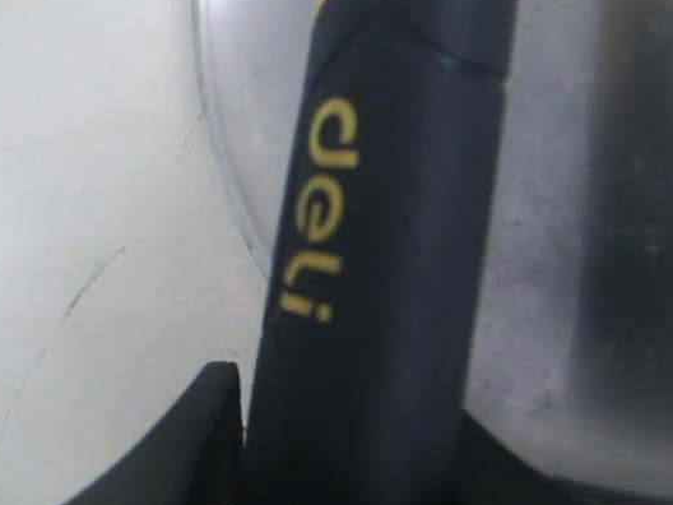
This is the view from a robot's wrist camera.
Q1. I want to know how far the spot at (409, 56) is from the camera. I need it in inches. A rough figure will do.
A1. 3 in

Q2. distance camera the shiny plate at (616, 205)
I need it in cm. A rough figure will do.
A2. 12 cm

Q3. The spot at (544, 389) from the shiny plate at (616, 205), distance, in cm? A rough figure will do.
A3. 4 cm

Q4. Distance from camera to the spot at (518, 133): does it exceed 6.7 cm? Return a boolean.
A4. true

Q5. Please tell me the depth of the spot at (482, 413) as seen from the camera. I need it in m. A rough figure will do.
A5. 0.13 m

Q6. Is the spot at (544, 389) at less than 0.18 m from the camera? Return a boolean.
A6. true

